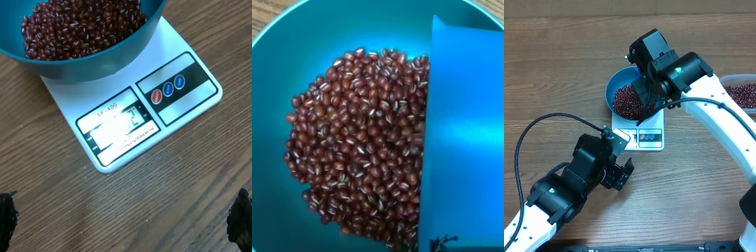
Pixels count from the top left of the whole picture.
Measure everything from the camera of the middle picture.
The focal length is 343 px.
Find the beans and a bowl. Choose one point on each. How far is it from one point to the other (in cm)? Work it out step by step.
Beans: pixel (357, 148), depth ≈ 20.6 cm
Bowl: pixel (263, 179), depth ≈ 18.6 cm
Gap in the image plane ≈ 5.1 cm
Depth gap = 20.6 − 18.6 = 2.0 cm
Distance = √(gap in the image plane² + depth gap²) = √(5.1² + 2.0²) = 5.5 cm
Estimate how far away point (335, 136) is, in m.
0.207
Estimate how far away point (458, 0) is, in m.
0.167
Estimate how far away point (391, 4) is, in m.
0.184
